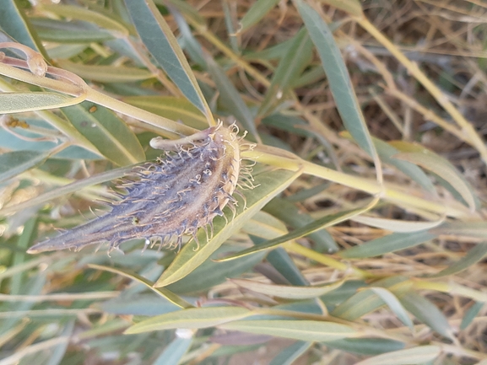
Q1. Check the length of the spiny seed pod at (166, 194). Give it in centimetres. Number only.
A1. 6.1

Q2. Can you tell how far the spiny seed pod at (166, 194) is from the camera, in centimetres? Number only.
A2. 15.9

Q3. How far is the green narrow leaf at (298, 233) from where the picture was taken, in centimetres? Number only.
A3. 18.8

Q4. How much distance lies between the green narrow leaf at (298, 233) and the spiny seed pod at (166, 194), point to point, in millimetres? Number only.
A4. 49

